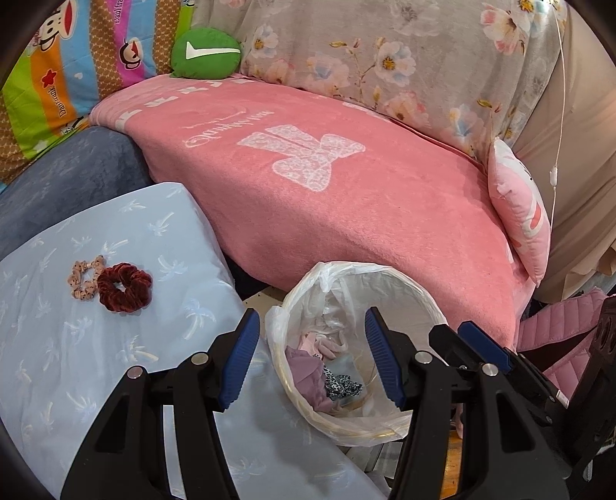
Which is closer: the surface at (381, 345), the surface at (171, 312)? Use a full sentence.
Comparing how far the surface at (381, 345) and the surface at (171, 312) are from the camera, the nearer is the surface at (381, 345).
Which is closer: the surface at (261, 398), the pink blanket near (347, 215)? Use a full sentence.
Comparing how far the surface at (261, 398) and the pink blanket near (347, 215) are from the camera, the nearer is the surface at (261, 398).
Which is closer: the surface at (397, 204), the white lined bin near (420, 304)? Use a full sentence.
Comparing how far the surface at (397, 204) and the white lined bin near (420, 304) are from the camera, the nearer is the white lined bin near (420, 304).
